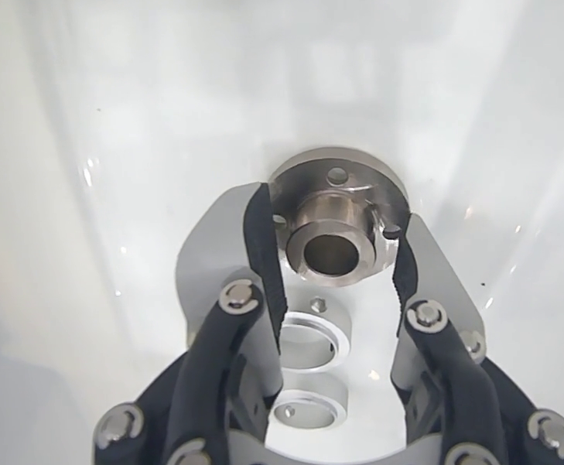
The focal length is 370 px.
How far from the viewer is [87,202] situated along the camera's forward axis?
16.0cm

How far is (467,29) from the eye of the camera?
0.093 metres

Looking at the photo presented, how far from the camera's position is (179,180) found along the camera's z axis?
0.145m

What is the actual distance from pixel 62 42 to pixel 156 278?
0.103m

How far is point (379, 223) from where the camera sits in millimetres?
124

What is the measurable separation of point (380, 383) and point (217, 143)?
160 millimetres

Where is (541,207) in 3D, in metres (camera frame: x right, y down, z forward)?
(0.093, -0.009, 0.120)

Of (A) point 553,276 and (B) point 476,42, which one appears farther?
(A) point 553,276

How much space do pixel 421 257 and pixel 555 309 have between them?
0.316 feet

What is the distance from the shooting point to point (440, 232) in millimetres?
135

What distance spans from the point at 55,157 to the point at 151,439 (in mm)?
119

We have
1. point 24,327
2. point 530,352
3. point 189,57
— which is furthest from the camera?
point 24,327

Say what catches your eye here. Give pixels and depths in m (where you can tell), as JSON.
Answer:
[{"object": "clear plastic bin", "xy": [82, 42]}, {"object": "flanged steel hub", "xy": [336, 181], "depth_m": 0.123}]

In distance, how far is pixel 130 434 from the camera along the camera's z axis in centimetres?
7.1

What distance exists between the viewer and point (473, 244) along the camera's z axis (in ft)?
0.445

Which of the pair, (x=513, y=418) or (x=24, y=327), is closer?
(x=513, y=418)

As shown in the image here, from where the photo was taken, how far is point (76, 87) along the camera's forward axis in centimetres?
12.8

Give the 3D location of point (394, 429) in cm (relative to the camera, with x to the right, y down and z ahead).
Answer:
(7.5, 13.3, 24.1)
